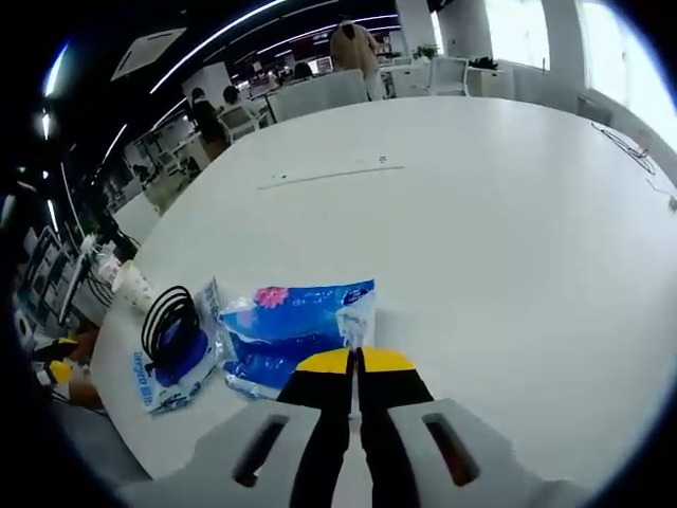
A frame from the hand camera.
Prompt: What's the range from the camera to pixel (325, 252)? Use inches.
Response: About 10.2 in from the camera.

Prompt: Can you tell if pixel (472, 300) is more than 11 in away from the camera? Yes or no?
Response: no

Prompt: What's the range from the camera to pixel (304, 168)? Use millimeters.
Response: Estimated at 433 mm.

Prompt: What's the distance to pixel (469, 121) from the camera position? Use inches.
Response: It's about 18.0 in away.

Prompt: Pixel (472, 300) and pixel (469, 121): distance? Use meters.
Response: roughly 0.515 m

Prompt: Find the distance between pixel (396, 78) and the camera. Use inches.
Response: Close to 85.0 in.

